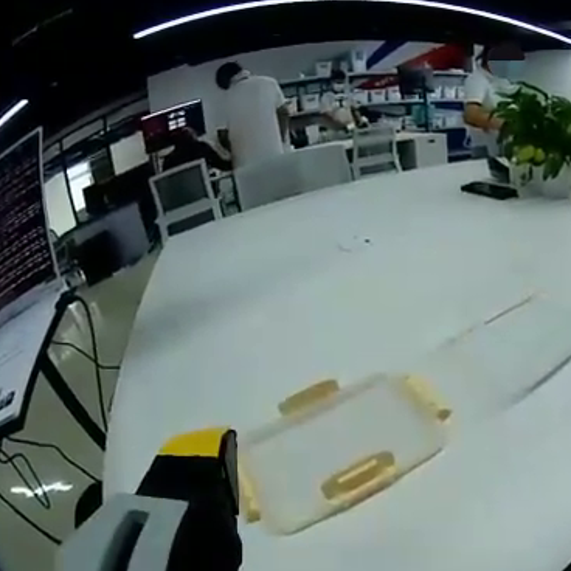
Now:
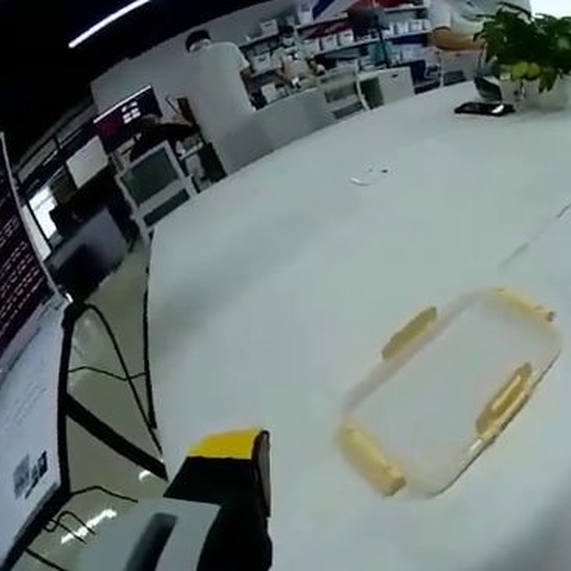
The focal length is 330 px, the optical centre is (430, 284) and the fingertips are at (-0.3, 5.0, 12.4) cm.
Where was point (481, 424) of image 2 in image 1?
[327, 491]
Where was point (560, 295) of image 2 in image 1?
[469, 393]
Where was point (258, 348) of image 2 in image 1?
[205, 375]
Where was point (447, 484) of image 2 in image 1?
[295, 530]
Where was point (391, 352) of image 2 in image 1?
[289, 410]
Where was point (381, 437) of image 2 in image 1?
[257, 475]
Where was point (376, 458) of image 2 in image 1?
[246, 489]
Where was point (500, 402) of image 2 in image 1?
[348, 478]
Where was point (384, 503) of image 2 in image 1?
[246, 527]
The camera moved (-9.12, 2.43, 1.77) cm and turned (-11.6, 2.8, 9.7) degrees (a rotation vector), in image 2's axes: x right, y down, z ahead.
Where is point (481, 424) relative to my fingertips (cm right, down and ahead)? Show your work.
Same point in image 1: (327, 491)
Lens distortion: too large to triangulate
Depth by eye ≈ 19.7 cm
Right of the camera ≈ 3.3 cm
Down from the camera ≈ 9.0 cm
From the fingertips = (right, down, depth) − fingertips = (3.3, 9.0, 19.7) − (-0.3, 5.0, 12.4) = (3.6, 4.0, 7.3) cm
Between the fingers? no
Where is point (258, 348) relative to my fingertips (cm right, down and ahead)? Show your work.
Same point in image 1: (205, 375)
Lens distortion: too large to triangulate
Depth by eye ≈ 30.9 cm
Right of the camera ≈ -18.1 cm
Down from the camera ≈ 6.7 cm
From the fingertips = (right, down, depth) − fingertips = (-18.1, 6.7, 30.9) − (-0.3, 5.0, 12.4) = (-17.8, 1.7, 18.5) cm
Between the fingers? no
